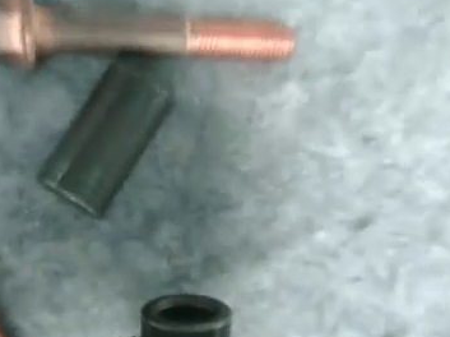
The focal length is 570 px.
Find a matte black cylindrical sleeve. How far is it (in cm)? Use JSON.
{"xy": [96, 155], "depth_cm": 13.2}
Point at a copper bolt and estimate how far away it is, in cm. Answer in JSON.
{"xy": [28, 31], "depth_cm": 12.9}
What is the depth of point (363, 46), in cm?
16.0
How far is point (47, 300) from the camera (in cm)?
14.1
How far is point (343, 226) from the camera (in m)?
0.158
